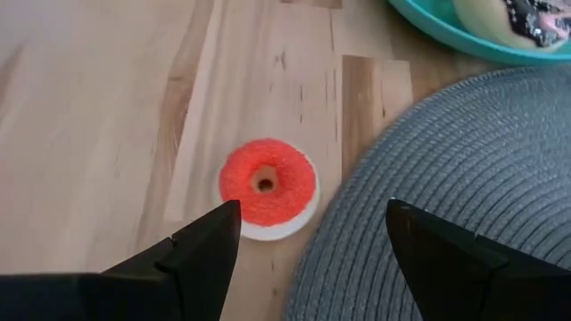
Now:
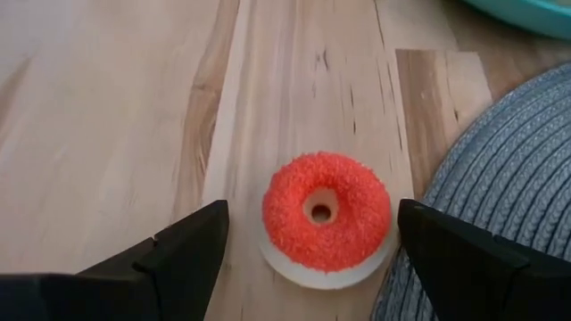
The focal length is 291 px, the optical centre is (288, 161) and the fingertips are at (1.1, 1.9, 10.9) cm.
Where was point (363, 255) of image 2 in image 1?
[290, 215]
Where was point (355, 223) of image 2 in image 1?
[286, 192]
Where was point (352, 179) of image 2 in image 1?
[287, 161]
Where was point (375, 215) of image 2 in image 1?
[301, 187]
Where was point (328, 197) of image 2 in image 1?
[270, 173]
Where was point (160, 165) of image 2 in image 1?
[140, 142]
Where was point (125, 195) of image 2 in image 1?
[111, 168]
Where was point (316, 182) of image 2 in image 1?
[261, 161]
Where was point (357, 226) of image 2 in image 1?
[287, 194]
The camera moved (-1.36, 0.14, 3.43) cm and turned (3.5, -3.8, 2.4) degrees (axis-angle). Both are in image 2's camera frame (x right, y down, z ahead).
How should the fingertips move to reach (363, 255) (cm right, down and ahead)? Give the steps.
Match in image 1: (290, 215)
Lens distortion: small
Corrected for the turn = (290, 215) rotated by (-3.5, 3.8, -2.4) degrees = (312, 233)
Shift in x = 312 − 363 = -51 px
Pixels from centre = 312 − 288 = 24 px
Depth = (focal length × move right − pixels from centre × move ahead) ÷ shift = (291 × (-1.36) − 24 × 3.43) ÷ (-51) = (-395.76 − 82.32) ÷ (-51) = -478.08 ÷ (-51) = 9.4 cm
Right of the camera = (x − centre x) × depth ÷ focal length = (363 − 288) × 9.4 ÷ 291 = 2.4 cm
Down from the camera = (y − centre y) × depth ÷ focal length = (255 − 161) × 9.4 ÷ 291 = 3.0 cm
From the fingertips = (right, down, depth) − fingertips = (2.4, 3.0, 9.4) − (1.1, 1.9, 10.9) = (1.3, 1.1, -1.5) cm
Between the fingers? yes
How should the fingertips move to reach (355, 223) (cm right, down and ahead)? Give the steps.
Match in image 1: (286, 192)
Lens distortion: small
Corrected for the turn = (286, 192) rotated by (-3.5, 3.8, -2.4) degrees = (307, 210)
Shift in x = 307 − 355 = -48 px
Pixels from centre = 307 − 288 = 19 px
Depth = (focal length × move right − pixels from centre × move ahead) ÷ shift = (291 × (-1.36) − 19 × 3.43) ÷ (-48) = (-395.76 − 65.17) ÷ (-48) = -460.93 ÷ (-48) = 9.6 cm
Right of the camera = (x − centre x) × depth ÷ focal length = (355 − 288) × 9.6 ÷ 291 = 2.2 cm
Down from the camera = (y − centre y) × depth ÷ focal length = (223 − 161) × 9.6 ÷ 291 = 2.0 cm
From the fingertips = (right, down, depth) − fingertips = (2.2, 2.0, 9.6) − (1.1, 1.9, 10.9) = (1.1, 0.1, -1.3) cm
Between the fingers? yes
